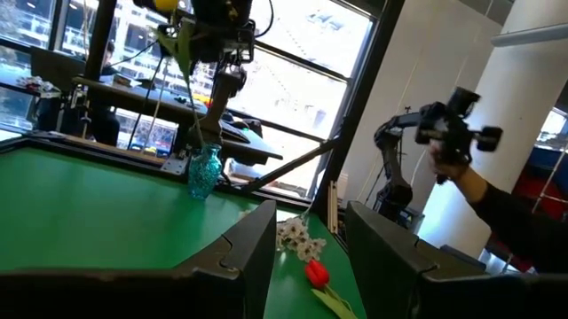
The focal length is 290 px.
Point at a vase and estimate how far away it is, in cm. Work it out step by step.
Position in the image: (206, 167)
Opposite edges: (205, 146), (205, 198)
Size in pixels = 198 - 146 = 52 px
Real size: about 13.1 cm
Distance from the camera = focal length * real size / size in pixels = 290 * 13.1 / 52 = 73.1 cm
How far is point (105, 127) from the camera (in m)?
1.123
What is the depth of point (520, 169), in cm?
294.1
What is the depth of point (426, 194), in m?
3.455
